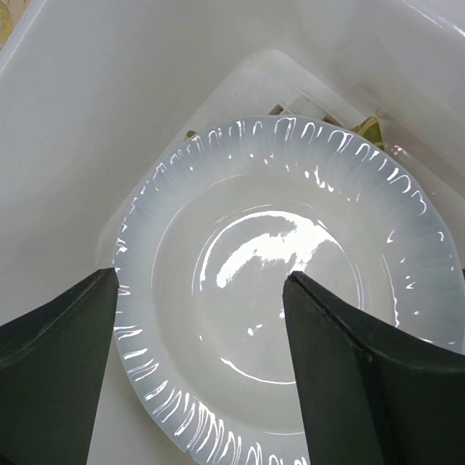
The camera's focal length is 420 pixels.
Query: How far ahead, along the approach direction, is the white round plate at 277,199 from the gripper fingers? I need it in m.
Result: 0.089 meters
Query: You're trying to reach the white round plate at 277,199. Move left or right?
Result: right
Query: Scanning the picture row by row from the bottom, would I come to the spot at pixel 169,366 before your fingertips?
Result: yes
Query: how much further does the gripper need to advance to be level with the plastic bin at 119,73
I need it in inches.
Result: 6.1 inches
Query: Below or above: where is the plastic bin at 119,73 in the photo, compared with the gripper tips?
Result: above
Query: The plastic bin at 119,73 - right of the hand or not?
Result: no
